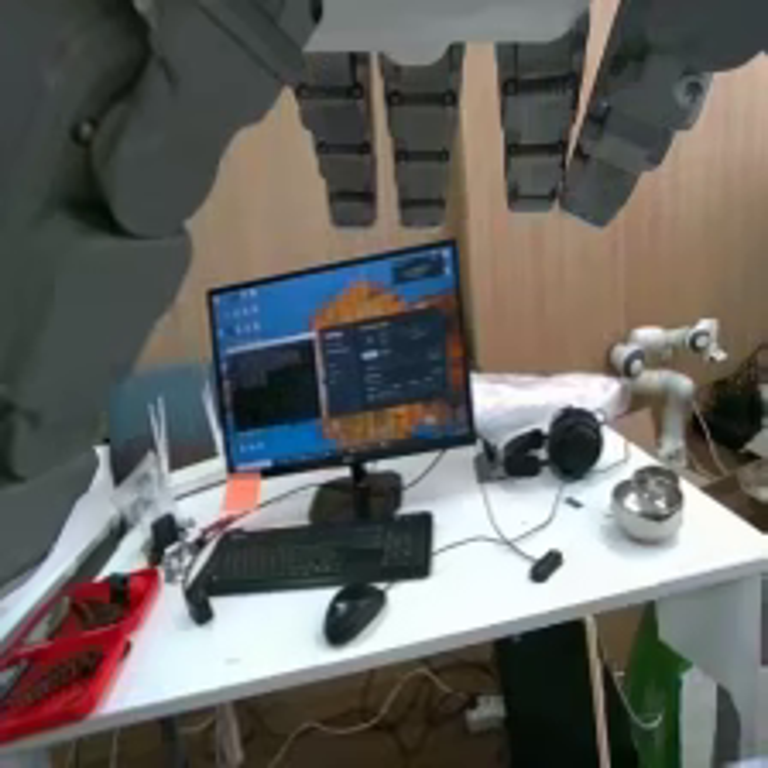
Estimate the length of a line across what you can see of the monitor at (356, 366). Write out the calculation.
Actual size ≈ 54.7 cm
Opposite edges: (217, 386), (468, 351)
Apparent size = √((468 − 217)² + (386 − 351)²) = 253 px
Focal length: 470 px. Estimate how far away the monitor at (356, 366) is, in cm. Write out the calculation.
Distance from the camera = focal length × actual size ÷ apparent size = 470 × 54.7 ÷ 253 = 101.6 cm
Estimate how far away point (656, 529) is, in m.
0.742
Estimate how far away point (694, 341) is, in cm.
243.9
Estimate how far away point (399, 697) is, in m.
1.553
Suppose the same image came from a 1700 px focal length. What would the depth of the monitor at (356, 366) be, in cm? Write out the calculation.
Distance from the camera = focal length × actual size ÷ apparent size = 1700 × 54.7 ÷ 253 = 367.5 cm
